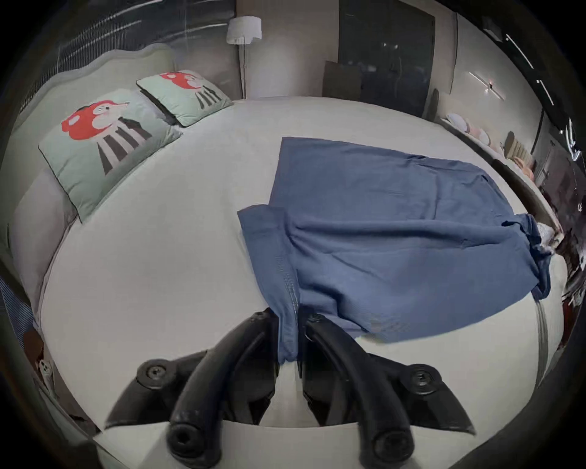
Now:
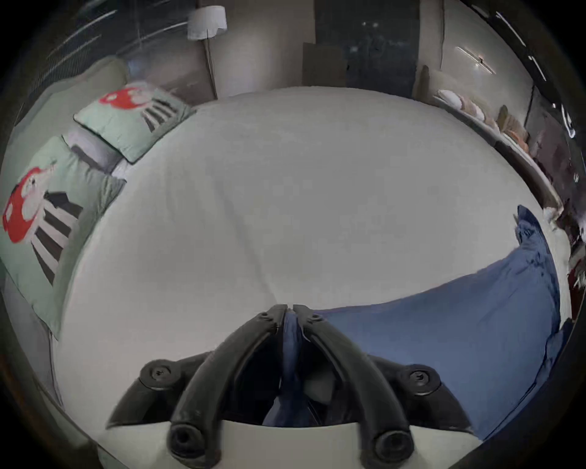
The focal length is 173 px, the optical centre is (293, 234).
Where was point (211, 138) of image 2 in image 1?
[254, 117]
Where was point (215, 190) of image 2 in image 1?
[263, 135]
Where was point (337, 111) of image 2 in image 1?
[342, 113]
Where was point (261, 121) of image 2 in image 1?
[289, 112]
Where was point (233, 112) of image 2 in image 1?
[267, 107]
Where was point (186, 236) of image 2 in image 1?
[245, 147]
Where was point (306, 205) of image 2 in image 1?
[313, 141]
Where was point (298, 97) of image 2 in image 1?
[316, 103]
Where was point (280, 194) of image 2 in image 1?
[300, 137]
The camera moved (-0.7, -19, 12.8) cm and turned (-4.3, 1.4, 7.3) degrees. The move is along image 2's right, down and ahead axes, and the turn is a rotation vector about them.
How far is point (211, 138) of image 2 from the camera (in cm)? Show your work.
Same point in image 1: (254, 117)
Lens distortion: too large to triangulate
Depth by eye ≈ 33.4 cm
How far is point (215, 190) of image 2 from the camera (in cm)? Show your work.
Same point in image 1: (263, 135)
Lens distortion: too large to triangulate
Depth by eye ≈ 21.4 cm
